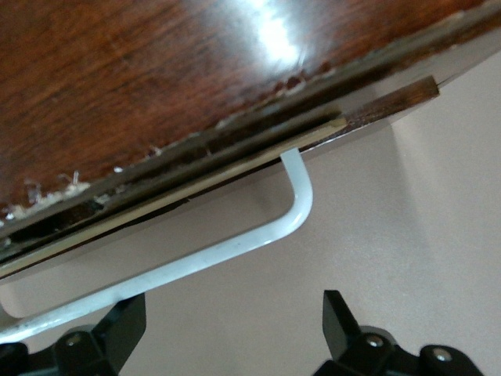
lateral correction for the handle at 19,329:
Left.
